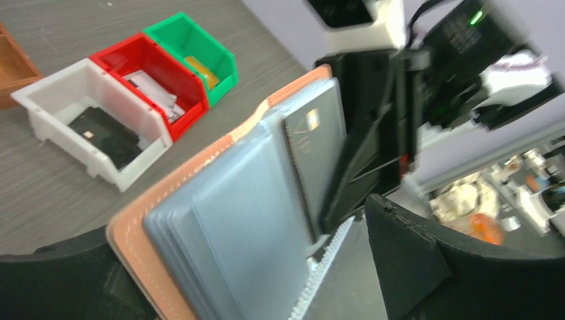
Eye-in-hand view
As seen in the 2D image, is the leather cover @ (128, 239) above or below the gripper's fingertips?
below
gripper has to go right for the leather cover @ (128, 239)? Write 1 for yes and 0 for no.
0
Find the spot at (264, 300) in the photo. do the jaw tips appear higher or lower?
higher
